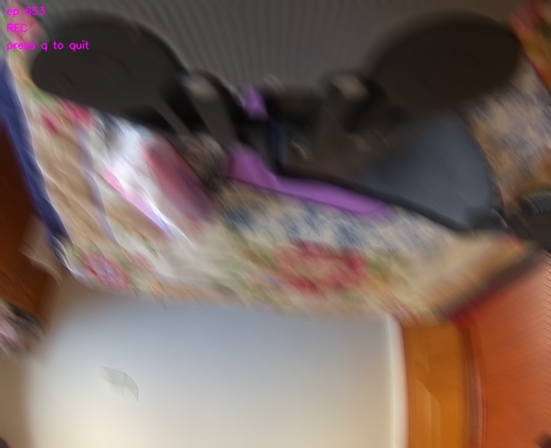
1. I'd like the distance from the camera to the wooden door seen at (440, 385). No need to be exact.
117 centimeters
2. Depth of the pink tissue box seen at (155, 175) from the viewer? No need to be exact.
27 centimeters
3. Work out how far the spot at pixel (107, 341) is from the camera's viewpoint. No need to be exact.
114 centimeters
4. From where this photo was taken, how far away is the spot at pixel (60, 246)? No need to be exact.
57 centimeters
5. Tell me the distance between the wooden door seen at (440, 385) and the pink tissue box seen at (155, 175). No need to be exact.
191 centimeters
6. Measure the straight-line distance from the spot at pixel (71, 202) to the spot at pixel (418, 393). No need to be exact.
215 centimeters
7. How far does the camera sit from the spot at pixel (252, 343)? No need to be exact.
145 centimeters
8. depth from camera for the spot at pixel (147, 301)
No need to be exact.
137 centimeters
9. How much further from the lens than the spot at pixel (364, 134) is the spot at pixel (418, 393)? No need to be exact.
122 centimeters
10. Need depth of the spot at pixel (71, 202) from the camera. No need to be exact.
43 centimeters
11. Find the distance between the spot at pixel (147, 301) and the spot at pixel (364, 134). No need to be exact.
161 centimeters
